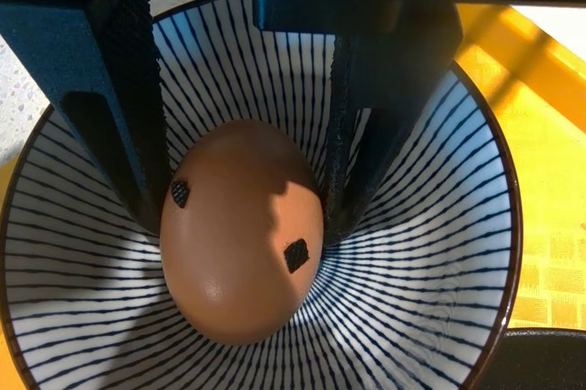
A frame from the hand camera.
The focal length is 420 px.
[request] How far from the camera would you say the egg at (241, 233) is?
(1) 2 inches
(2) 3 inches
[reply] 2
